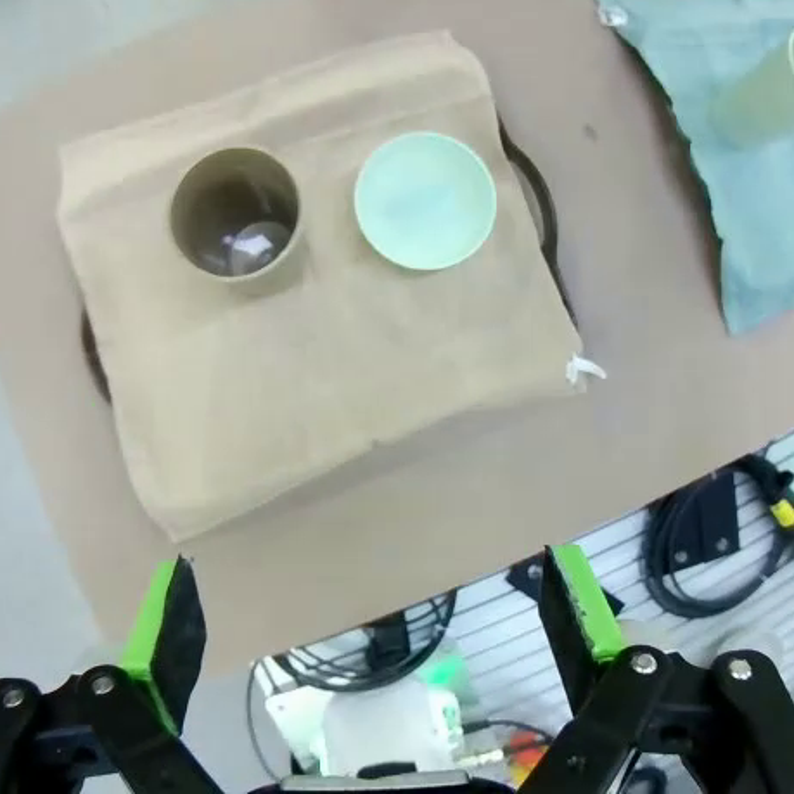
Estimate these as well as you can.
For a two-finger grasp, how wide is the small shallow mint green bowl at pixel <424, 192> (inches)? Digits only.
4.5

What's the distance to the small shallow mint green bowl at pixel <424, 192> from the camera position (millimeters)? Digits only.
493

